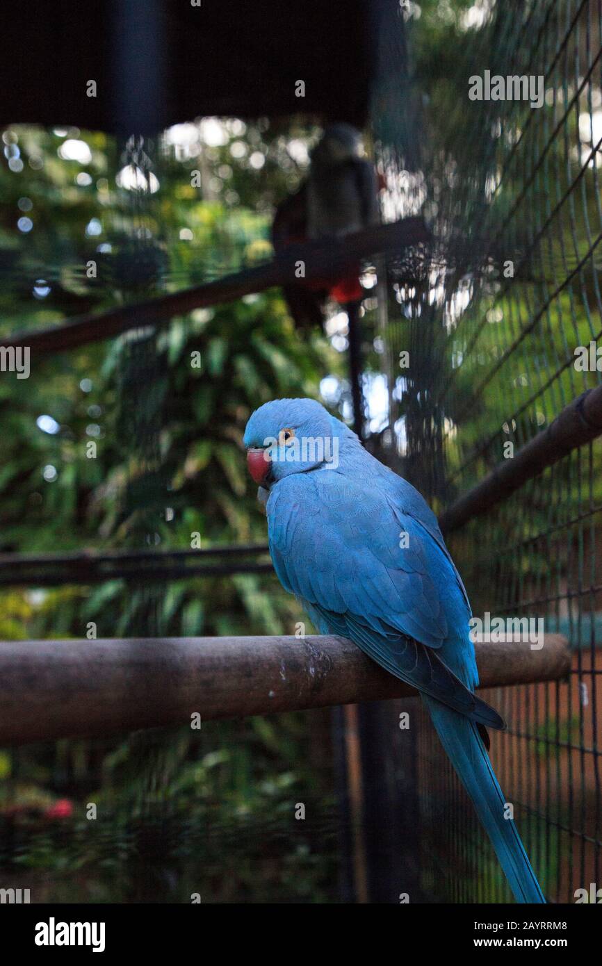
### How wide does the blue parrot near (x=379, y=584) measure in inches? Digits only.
3.6

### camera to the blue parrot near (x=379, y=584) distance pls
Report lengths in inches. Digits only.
21.9

